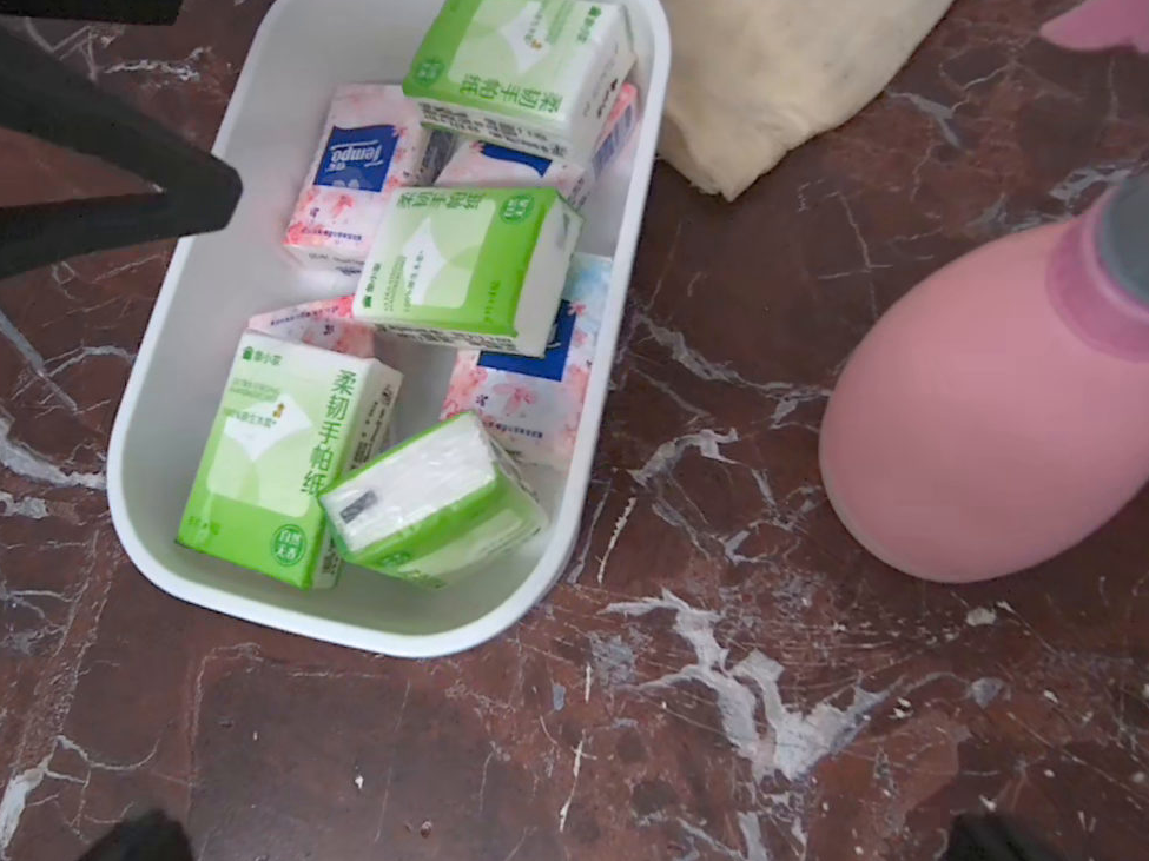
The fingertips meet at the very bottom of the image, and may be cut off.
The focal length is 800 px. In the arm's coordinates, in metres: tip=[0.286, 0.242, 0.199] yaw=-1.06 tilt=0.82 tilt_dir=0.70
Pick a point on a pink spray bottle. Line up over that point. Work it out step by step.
Pink spray bottle: pixel (1017, 411)
Going straight down, the gripper lands at: (679, 745)
Gap right in the picture ≈ 0.086 m
Gap up in the picture ≈ 0.072 m
Picture right, in the arm's axes = (cos(yaw), sin(yaw)) = (cos(-1.06), sin(-1.06)) = (0.489, -0.872)
Picture up, in the arm's axes = (-sin(yaw), cos(yaw)) = (0.872, 0.489)
Move = gap right × picture right + gap up × picture up = 0.086 × (0.489, -0.872) + 0.072 × (0.872, 0.489) = (0.105, -0.040) m
Target = tip + move = (0.286, 0.242) + (0.105, -0.040) = (0.391, 0.202) m
Length of the move = √(0.105² + (-0.040)²) = 0.112 m
Lined up already (within 0.02 m)? 0.112 ≥ 0.02, so no
